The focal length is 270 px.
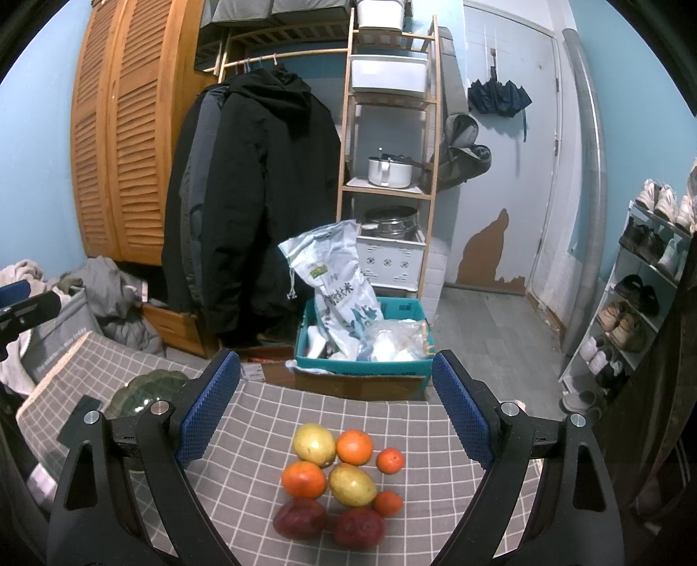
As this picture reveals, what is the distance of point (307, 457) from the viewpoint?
13.46 inches

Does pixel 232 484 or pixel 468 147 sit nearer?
pixel 232 484

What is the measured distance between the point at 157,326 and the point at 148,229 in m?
0.450

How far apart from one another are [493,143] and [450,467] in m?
1.618

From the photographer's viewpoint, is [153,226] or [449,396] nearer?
[449,396]

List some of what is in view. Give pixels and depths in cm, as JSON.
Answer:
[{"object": "grey checked tablecloth", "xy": [270, 418], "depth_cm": 43.8}]

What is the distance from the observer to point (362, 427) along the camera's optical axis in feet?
1.422

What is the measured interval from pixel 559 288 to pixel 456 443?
152.3cm

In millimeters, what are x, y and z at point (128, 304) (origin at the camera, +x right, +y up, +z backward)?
(-828, -90, -830)

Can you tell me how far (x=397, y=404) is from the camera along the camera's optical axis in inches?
18.16

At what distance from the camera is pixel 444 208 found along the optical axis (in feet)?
3.424

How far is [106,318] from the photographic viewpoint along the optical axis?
763 millimetres

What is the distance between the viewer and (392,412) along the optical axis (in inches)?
17.57

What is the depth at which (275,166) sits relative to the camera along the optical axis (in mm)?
641

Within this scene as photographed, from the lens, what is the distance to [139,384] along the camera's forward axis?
1.395 ft

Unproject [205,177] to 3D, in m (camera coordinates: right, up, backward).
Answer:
(-0.348, 0.276, -0.610)

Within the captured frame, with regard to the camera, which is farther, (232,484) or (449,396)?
(232,484)

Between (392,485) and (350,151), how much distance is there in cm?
107.3
